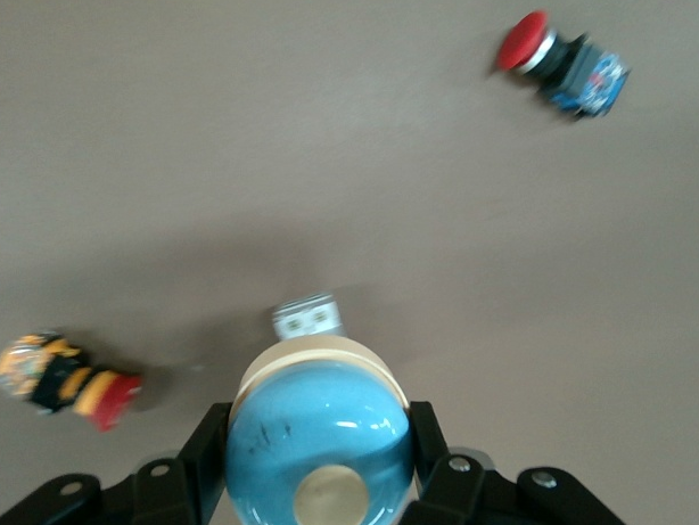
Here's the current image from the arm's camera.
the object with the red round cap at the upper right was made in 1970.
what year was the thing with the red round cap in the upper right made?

1970

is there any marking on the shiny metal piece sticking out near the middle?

yes, it has two small squarish holes on its flat face, like a usb plug.

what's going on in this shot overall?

a pair of black gripper fingers sits at the bottom around a shiny blue rounded thing with a cream rim and a cream circle on it. a metal plug-like end pokes out behind it, and two small red-ended objects lie on the grey surface, one at the upper right and one at the left.

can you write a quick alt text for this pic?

a gripper's black fingers around a glossy blue and cream rounded object, with a few small items on a plain grey surface.

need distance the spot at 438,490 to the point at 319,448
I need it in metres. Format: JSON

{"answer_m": 0.034}

